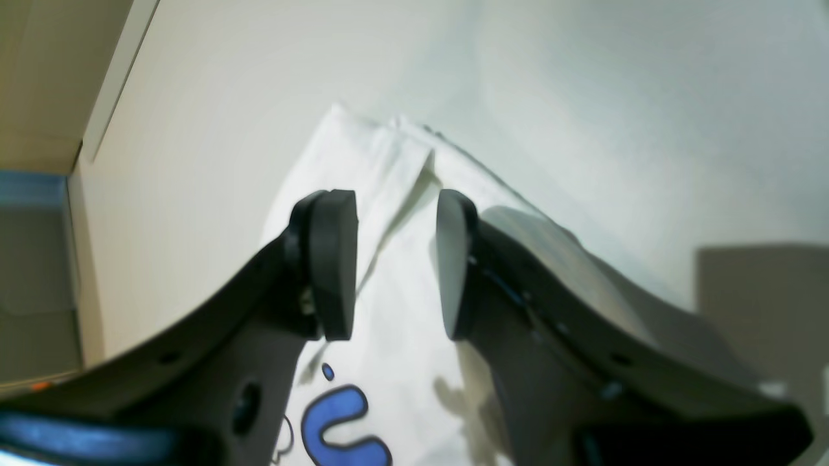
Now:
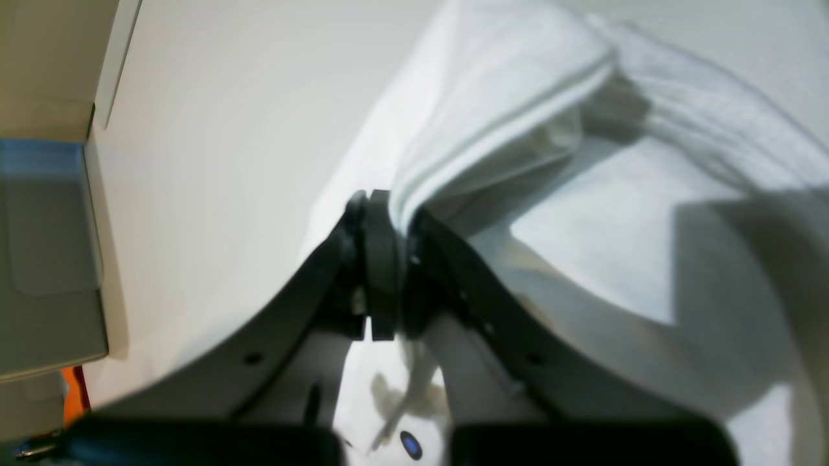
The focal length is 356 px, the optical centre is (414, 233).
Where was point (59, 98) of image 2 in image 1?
[51, 135]
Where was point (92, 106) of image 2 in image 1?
[79, 142]
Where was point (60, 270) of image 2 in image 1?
[38, 291]
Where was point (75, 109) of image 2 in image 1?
[63, 145]
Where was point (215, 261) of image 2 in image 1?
[190, 268]
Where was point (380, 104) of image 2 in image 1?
[308, 148]
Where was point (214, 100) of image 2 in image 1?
[193, 142]
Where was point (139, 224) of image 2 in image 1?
[121, 244]
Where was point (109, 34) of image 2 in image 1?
[102, 83]
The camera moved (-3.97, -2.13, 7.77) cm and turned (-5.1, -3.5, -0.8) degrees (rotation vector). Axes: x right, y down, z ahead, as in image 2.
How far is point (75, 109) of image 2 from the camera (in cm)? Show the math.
Match in image 1: (63, 145)
Lens distortion: small
With the camera's turn undone = (63, 145) rotated by (5.1, 3.5, 0.8) degrees = (97, 112)
Parallax in x = 97 - 75 = 22 px
Pixels from centre = 97 - 414 = -317 px
Depth = (focal length * move right - pixels from centre * move ahead) / parallax = (356 * (-3.97) - (-317) * 7.77) / 22 = (-1413.32 - (-2463.09)) / 22 = 1049.77 / 22 = 47.7 cm
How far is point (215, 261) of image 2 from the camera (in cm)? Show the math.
Match in image 1: (190, 268)
Lens distortion: small
With the camera's turn undone = (190, 268) rotated by (5.1, 3.5, 0.8) degrees = (220, 233)
Parallax in y = 233 - 261 = -28 px
Pixels from centre = 233 - 233 = 0 px
Depth = (focal length * move down - pixels from centre * move ahead) / parallax = (356 * (-2.13) - 0 * 7.77) / (-28) = (-758.28 - 0) / (-28) = -758.28 / (-28) = 27.1 cm
